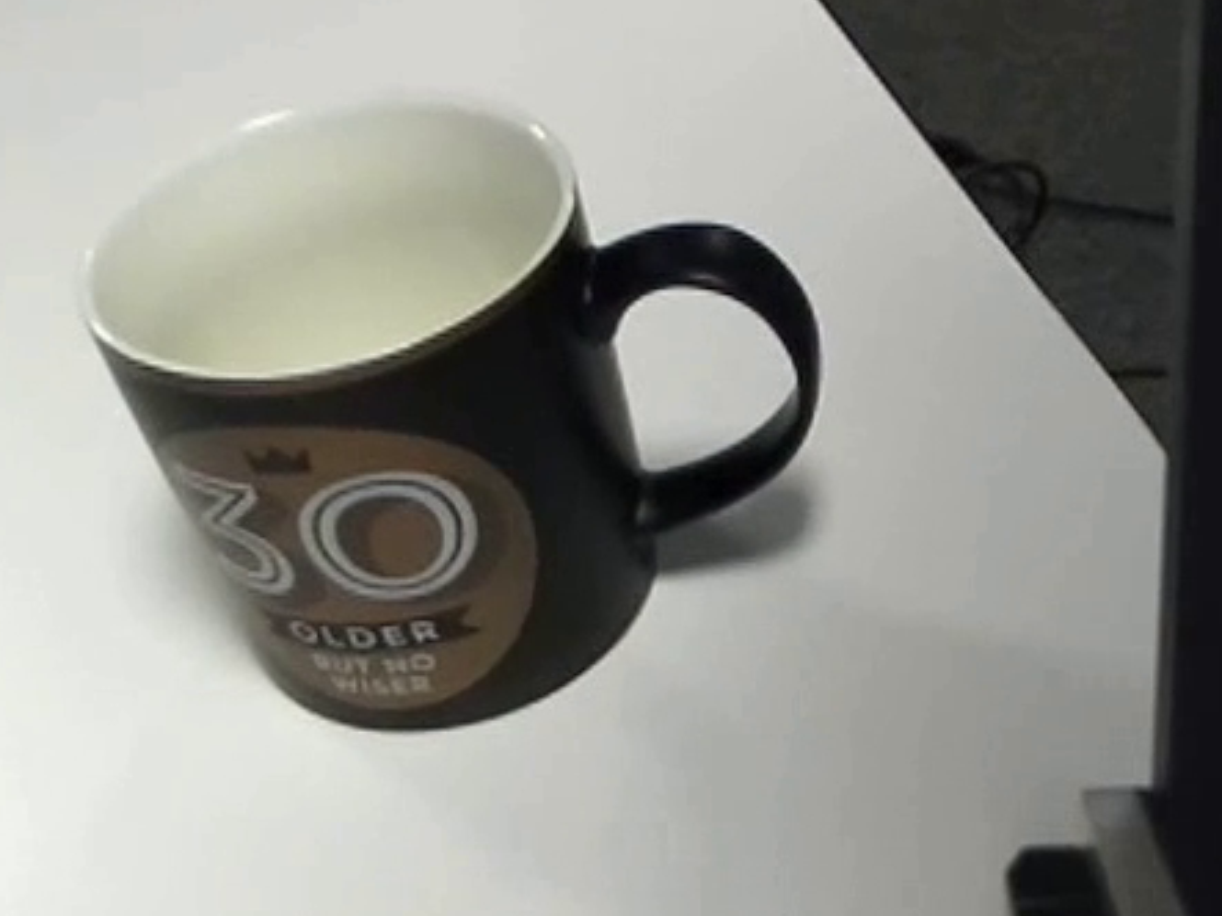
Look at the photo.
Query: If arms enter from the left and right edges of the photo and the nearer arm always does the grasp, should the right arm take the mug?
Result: No.
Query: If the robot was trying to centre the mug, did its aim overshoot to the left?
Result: No.
